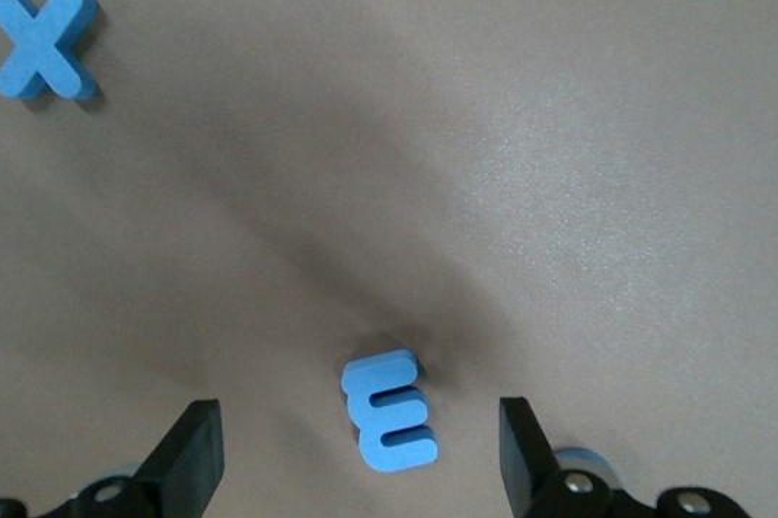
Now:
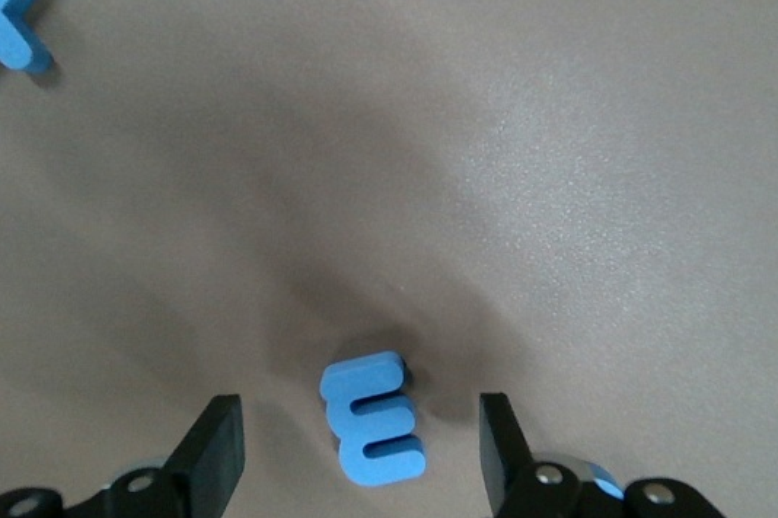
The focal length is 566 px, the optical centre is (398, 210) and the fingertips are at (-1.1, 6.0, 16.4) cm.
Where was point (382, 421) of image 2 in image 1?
[398, 412]
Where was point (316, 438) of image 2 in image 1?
[337, 428]
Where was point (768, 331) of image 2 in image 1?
[748, 328]
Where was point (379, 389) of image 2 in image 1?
[395, 383]
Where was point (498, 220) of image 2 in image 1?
[502, 229]
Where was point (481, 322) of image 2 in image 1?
[487, 322]
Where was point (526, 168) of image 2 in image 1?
[527, 182]
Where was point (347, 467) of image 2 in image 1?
[366, 455]
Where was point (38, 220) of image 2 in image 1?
[81, 230]
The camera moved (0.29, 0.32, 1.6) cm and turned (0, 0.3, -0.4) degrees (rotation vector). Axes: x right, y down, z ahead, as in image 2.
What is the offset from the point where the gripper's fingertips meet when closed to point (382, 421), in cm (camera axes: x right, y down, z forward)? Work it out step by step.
Same point in image 1: (398, 412)
Lens distortion: small, but the point shifts too little to triangulate reliably
Depth ≈ 15.5 cm
Right of the camera = (x − centre x) × depth / focal length = (382 − 398) × 15.5 / 566 = -0.4 cm
Down from the camera = (y − centre y) × depth / focal length = (421 − 210) × 15.5 / 566 = 5.8 cm
From the fingertips = (right, down, depth) − fingertips = (-0.4, 5.8, 15.5) − (-1.1, 6.0, 16.4) = (0.7, -0.2, -0.9) cm
Between the fingers? yes
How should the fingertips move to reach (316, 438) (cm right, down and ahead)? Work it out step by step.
Same point in image 1: (337, 428)
Lens distortion: small
Without the rotation = (337, 428) rotated by (0, -0.3, 0.4) degrees = (332, 428)
Disparity in x = 332 − 316 = 16 px
Pixels from centre = 332 − 398 = -66 px
Depth = (focal length × move right − pixels from centre × move ahead) / disparity = (566 × 0.29 − (-66) × 1.6) / 16 = (164.14 − (-105.6)) / 16 = 269.74 / 16 = 16.9 cm
Right of the camera = (x − centre x) × depth / focal length = (316 − 398) × 16.9 / 566 = -2.4 cm
Down from the camera = (y − centre y) × depth / focal length = (438 − 210) × 16.9 / 566 = 6.8 cm
From the fingertips = (right, down, depth) − fingertips = (-2.4, 6.8, 16.9) − (-1.1, 6.0, 16.4) = (-1.3, 0.8, 0.5) cm
Between the fingers? yes
